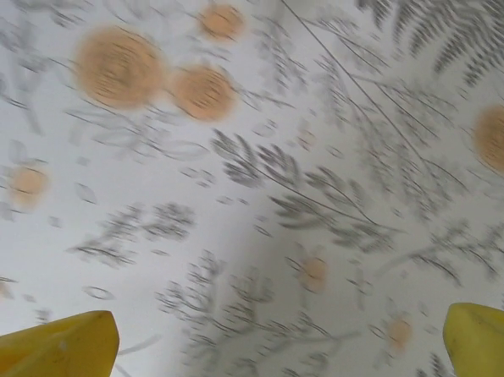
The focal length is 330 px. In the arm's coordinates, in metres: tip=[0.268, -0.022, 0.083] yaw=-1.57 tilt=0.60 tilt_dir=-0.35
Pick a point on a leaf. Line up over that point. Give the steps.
Leaf: pixel (85, 193)
Where the gripper would land: (246, 288)
Offset right in the picture ≈ -0.074 m
Offset up in the picture ≈ 0.046 m
Picture right, in the arm's axes = (cos(yaw), sin(yaw)) = (cos(-1.57), sin(-1.57)) = (0.001, -1.000)
Picture up, in the arm's axes = (-sin(yaw), cos(yaw)) = (1.000, 0.001)
Move = offset right × picture right + offset up × picture up = -0.074 × (0.001, -1.000) + 0.046 × (1.000, 0.001) = (0.046, 0.074) m
Goal = tip + move = (0.268, -0.022) + (0.046, 0.074) = (0.314, 0.052) m
Distance to move = √(0.046² + 0.074²) = 0.087 m
Already lined up (within 0.02 m)? 0.087 ≥ 0.02, so no
